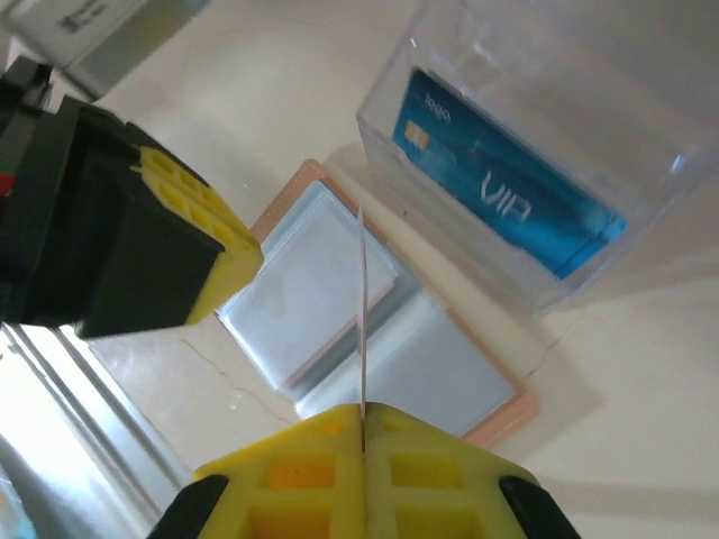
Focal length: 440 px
How far does the camera sit from the point at [169, 378]? [inches] 10.8 inches.
Looking at this photo, what's the depth of the point at [298, 259]? [inches] 8.6 inches.
Determine whether the point at [655, 313] or the point at [573, 194] is closer to the camera. The point at [573, 194].
Could you check if the point at [83, 266] is closer to the camera than 3 inches? No.
Is the point at [545, 390] more distant from the camera than 4 inches? Yes.
